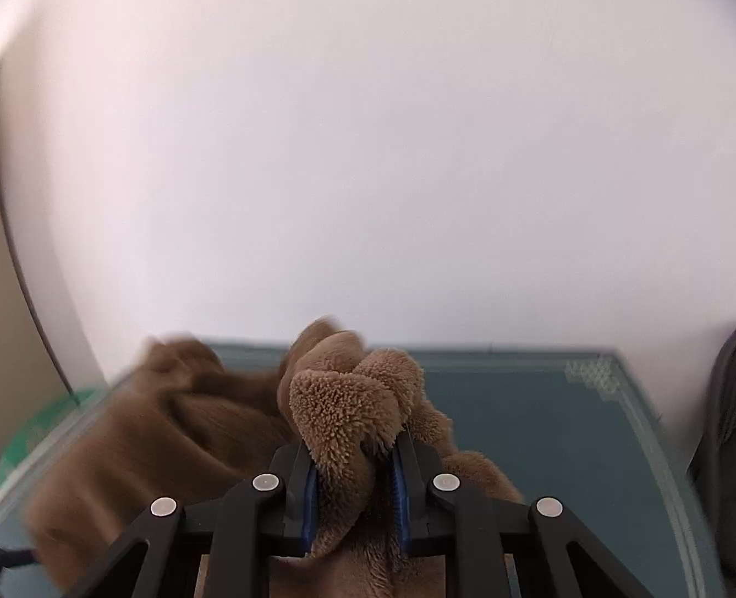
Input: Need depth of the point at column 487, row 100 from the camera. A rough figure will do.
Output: 13 inches from the camera.
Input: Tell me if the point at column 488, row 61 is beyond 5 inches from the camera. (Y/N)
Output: Y
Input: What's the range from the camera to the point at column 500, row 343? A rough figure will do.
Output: Looks like 18 inches.
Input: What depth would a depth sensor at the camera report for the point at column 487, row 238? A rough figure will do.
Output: The point at column 487, row 238 sits about 16 inches away.
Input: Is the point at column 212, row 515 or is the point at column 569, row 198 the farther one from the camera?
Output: Farther: the point at column 569, row 198
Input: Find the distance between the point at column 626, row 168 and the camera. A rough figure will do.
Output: The camera is 13 inches from the point at column 626, row 168.
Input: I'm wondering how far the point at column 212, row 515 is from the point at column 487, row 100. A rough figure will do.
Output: 17 inches
